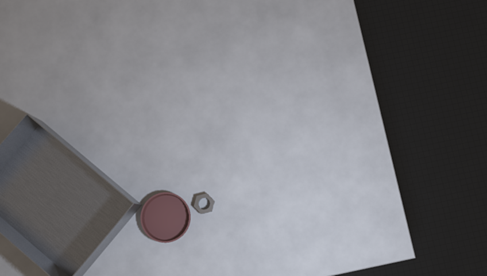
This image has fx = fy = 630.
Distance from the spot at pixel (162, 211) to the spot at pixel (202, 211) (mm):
72
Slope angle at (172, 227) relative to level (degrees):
0
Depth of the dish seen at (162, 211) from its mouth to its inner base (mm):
15
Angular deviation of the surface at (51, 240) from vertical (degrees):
90
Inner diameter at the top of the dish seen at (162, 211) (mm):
81
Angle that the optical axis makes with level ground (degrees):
82
